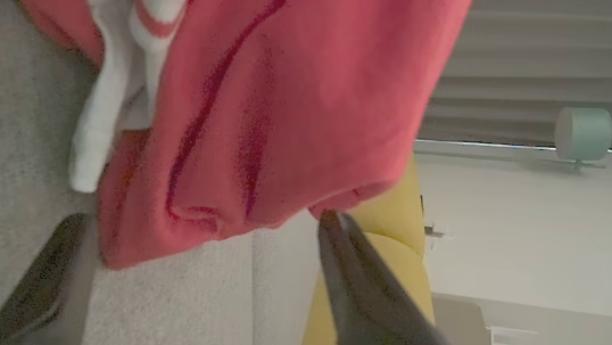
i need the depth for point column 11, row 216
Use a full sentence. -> Point column 11, row 216 has a depth from the camera of 0.120 meters.
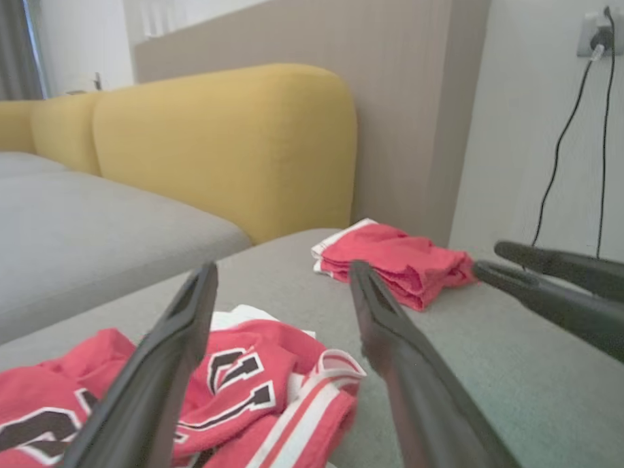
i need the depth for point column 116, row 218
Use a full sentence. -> Point column 116, row 218 has a depth from the camera of 0.683 meters.
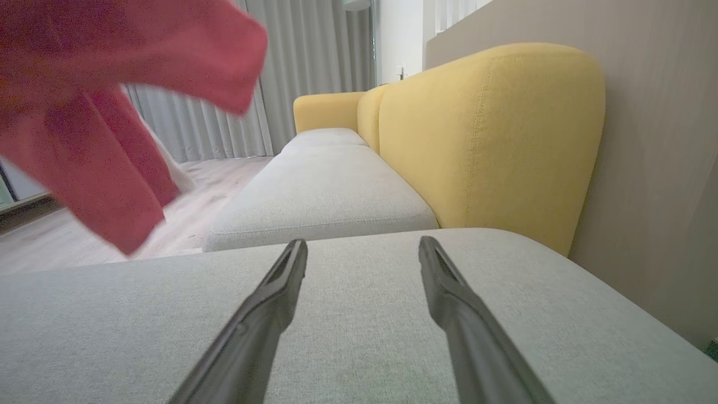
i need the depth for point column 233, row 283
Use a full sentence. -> Point column 233, row 283 has a depth from the camera of 0.338 meters.
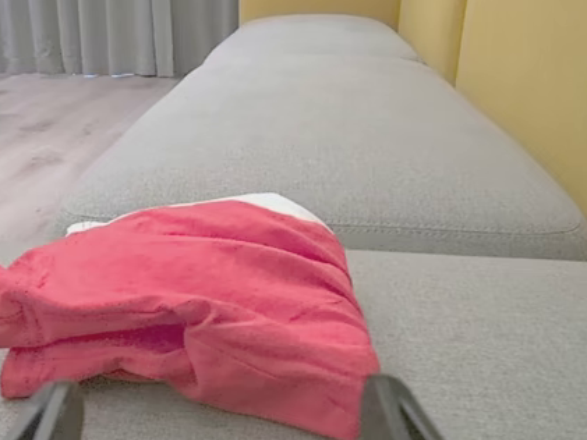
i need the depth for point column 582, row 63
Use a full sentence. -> Point column 582, row 63 has a depth from the camera of 0.871 meters.
